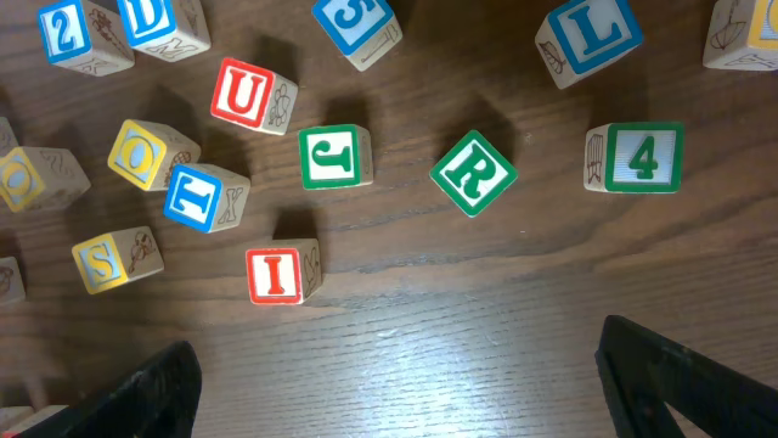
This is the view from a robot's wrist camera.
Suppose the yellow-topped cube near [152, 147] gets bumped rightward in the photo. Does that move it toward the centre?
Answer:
Yes.
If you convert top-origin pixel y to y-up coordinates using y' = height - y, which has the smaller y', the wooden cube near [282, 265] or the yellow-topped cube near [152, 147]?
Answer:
The wooden cube.
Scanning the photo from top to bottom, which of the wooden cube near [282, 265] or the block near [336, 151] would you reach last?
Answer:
The wooden cube.
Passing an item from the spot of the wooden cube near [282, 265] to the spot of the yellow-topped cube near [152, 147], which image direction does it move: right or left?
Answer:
Left.
